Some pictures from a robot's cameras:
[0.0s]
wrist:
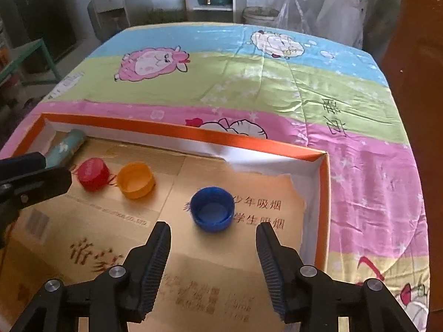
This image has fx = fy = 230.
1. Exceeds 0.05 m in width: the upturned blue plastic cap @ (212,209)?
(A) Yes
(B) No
(B)
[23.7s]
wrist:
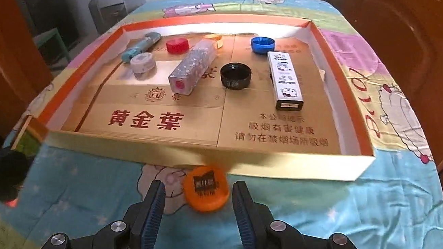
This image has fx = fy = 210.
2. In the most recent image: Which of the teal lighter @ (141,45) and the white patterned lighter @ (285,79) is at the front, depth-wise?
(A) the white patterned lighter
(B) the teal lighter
(A)
